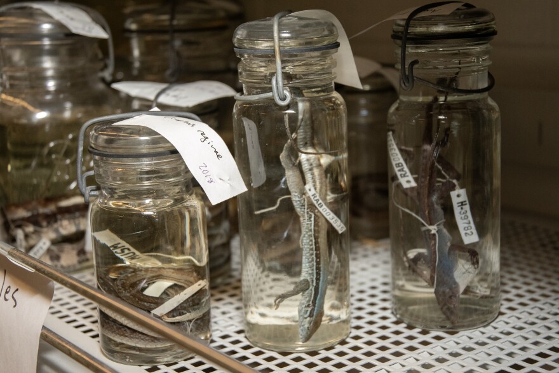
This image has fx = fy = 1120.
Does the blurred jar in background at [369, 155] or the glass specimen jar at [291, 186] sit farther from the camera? The blurred jar in background
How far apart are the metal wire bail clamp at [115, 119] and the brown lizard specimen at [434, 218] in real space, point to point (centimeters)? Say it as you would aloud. Twenty-three centimetres
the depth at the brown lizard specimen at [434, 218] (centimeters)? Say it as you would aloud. Seventy-eight centimetres
